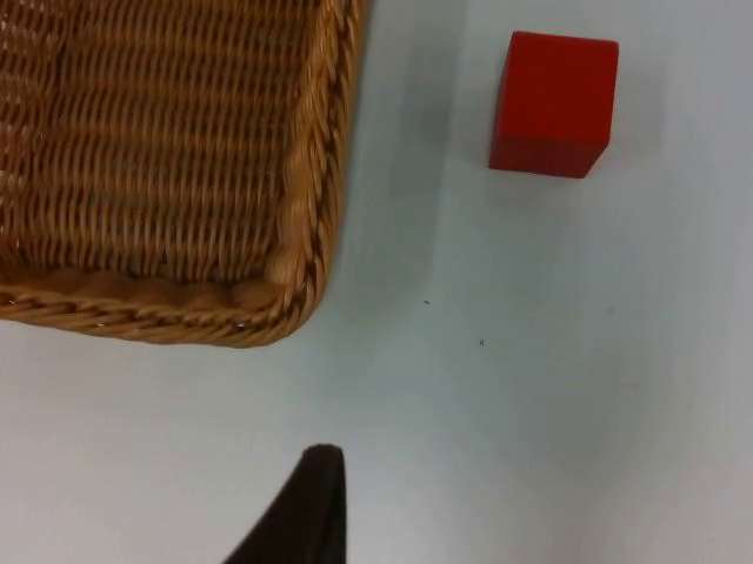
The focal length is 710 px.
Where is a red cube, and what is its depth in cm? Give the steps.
Pixel: (553, 105)
Edge pixels: (546, 174), (562, 36)
Size in the image = √((562 − 546)² + (174 − 36)²) = 139 px
Physical size ≈ 6.6 cm
Depth = focal length × physical size ÷ size in the image = 710 × 6.6 ÷ 139 = 33.7 cm
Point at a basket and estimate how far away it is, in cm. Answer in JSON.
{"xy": [308, 212], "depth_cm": 31.3}
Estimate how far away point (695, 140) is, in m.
0.372
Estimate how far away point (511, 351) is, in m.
0.357
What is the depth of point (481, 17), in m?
0.392
